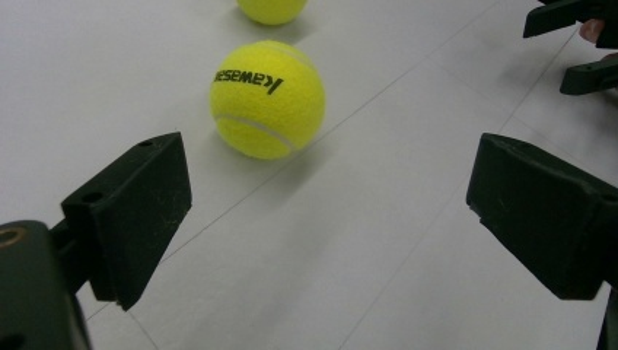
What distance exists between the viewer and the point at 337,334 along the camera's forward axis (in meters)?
0.157

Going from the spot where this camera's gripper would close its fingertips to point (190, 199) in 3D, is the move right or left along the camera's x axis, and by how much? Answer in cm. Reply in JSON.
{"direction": "left", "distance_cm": 4.0}

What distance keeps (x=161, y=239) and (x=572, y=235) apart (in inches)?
3.63

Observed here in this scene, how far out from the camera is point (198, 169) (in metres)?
0.190

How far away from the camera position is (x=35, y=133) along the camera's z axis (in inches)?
7.24

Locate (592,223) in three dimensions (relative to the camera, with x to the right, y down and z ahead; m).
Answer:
(0.055, 0.009, 0.061)

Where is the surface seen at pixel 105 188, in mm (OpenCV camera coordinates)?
(-42, 3, 65)

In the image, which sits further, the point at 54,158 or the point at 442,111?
the point at 442,111

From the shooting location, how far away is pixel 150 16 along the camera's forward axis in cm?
25.7

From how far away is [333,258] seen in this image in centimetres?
17.8

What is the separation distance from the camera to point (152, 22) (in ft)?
0.831

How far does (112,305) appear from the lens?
0.473 feet

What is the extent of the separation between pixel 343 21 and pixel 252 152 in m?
0.198

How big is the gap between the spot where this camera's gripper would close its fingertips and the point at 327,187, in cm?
9.6

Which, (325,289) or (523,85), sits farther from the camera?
(523,85)

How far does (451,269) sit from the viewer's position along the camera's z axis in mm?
190

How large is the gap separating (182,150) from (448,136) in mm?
218

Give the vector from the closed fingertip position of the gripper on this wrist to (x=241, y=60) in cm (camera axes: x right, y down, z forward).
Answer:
(-3.9, -5.3, 5.1)

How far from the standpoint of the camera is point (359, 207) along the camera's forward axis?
199 millimetres

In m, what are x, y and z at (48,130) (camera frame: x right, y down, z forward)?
(-0.155, -0.027, 0.186)

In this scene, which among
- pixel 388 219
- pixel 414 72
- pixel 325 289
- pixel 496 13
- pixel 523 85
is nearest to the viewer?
pixel 325 289

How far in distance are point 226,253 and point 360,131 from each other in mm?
128

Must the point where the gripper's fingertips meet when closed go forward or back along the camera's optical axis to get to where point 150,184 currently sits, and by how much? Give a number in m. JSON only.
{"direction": "back", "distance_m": 0.032}

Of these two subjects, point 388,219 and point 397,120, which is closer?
point 388,219

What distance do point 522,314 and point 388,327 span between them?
0.282 feet

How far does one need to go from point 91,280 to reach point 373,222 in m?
0.156

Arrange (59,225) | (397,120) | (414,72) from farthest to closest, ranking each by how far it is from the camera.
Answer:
(414,72), (397,120), (59,225)
